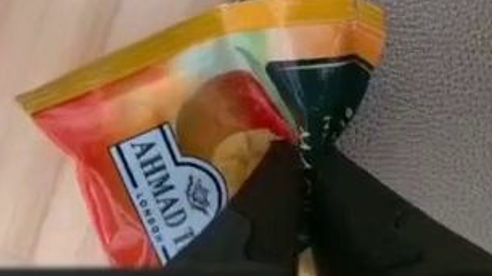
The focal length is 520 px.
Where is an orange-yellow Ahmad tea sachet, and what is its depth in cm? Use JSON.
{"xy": [168, 116], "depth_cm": 9.8}
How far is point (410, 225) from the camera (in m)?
0.069
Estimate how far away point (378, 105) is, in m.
0.106
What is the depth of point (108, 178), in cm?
10.1
